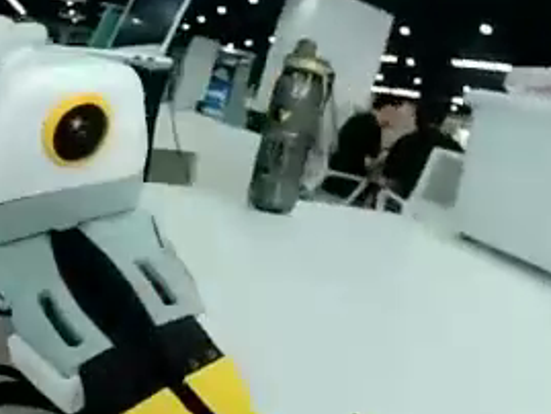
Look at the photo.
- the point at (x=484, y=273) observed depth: 52 cm.
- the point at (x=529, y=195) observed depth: 61 cm.
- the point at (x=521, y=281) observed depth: 52 cm.
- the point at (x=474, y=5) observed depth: 420 cm.
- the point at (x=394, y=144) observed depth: 289 cm.
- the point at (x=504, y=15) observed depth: 406 cm.
